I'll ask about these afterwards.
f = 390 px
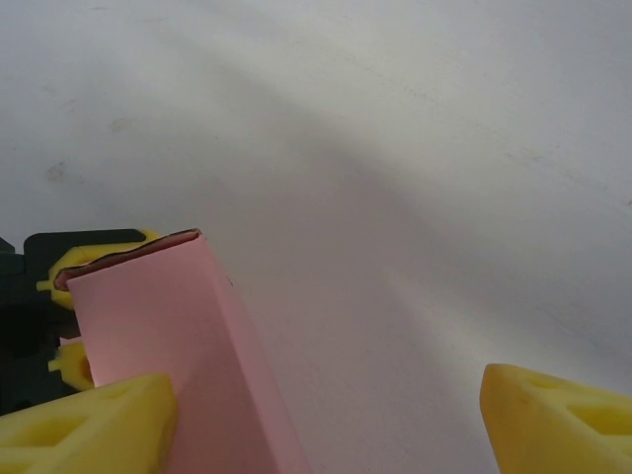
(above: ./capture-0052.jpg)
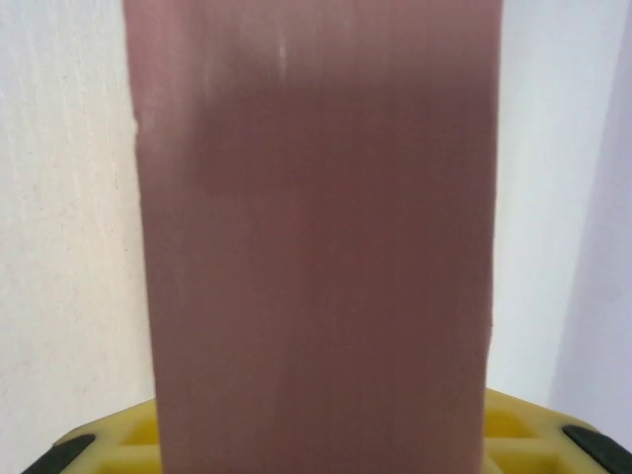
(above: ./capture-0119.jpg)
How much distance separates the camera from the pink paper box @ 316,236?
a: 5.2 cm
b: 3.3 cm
a
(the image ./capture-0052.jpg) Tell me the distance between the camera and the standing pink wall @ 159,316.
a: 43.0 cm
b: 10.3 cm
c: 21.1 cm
b
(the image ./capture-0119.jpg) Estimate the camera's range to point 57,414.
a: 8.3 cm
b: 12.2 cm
b
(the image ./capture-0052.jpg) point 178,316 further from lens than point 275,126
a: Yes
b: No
b
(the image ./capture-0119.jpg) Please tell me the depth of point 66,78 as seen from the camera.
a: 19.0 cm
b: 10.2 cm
b
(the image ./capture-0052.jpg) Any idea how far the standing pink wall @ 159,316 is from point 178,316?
0.5 cm.
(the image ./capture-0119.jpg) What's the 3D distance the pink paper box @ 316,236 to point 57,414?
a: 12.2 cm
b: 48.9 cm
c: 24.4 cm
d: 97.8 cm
a
